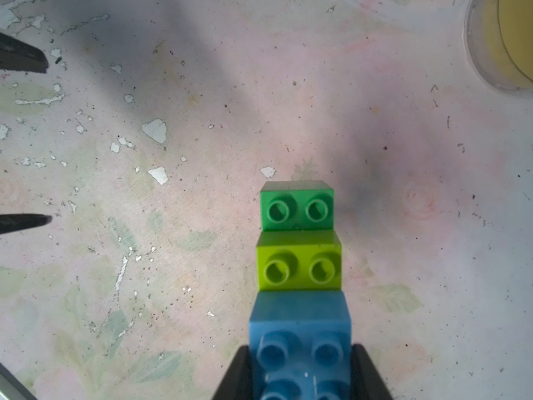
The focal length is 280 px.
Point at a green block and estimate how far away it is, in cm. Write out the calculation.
Position in the image: (297, 256)
Edges: (257, 261), (341, 259)
Apparent size = √((341 − 257)² + (261 − 259)²) = 84 px
Real size ≈ 2.9 cm
Depth = focal length × real size ÷ apparent size = 280 × 2.9 ÷ 84 = 9.7 cm
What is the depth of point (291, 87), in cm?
24.7
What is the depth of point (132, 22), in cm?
23.3
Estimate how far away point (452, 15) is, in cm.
24.6
